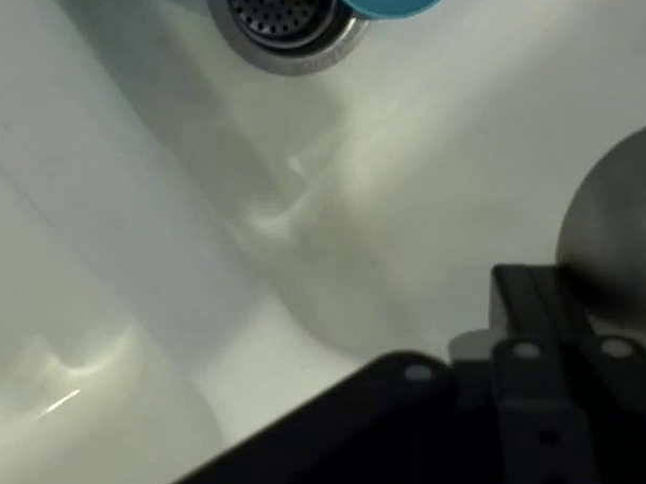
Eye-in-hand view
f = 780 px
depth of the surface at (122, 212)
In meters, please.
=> The surface at (122, 212) appears at a camera distance of 0.325 meters.
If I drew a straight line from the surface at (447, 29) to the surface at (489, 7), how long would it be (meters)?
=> The surface at (489, 7) lies at a distance from the surface at (447, 29) of about 0.035 meters.
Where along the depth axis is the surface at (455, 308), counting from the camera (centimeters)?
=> The surface at (455, 308) lies at roughly 41.4 centimeters from the camera.
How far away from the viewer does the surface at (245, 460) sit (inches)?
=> The estimated depth of the surface at (245, 460) from the camera is 4.0 inches.
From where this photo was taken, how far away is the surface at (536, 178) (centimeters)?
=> The camera is separated from the surface at (536, 178) by 47.3 centimeters.
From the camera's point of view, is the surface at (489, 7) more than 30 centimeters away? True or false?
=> true
